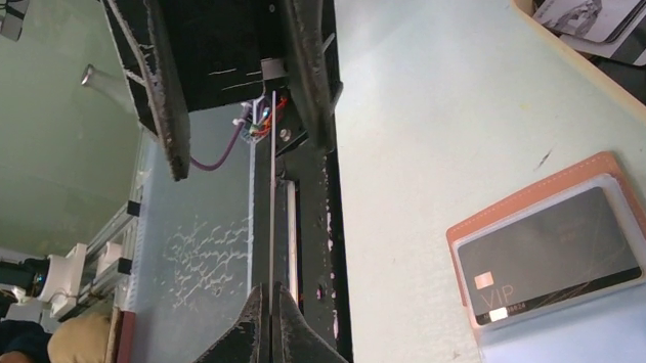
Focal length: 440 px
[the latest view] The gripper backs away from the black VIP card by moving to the left.
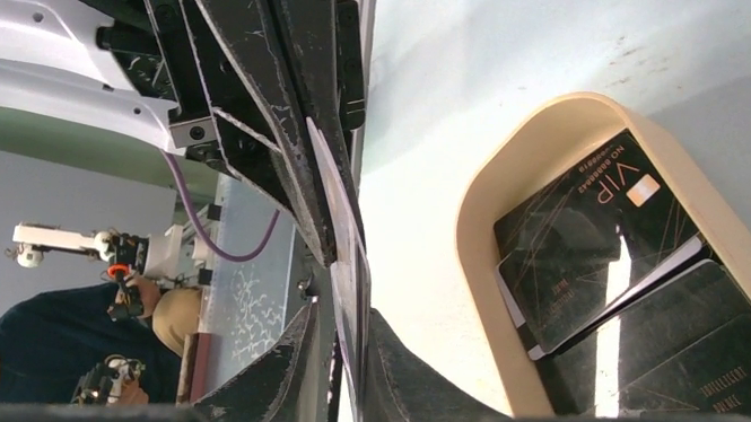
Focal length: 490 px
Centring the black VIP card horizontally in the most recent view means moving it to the left.
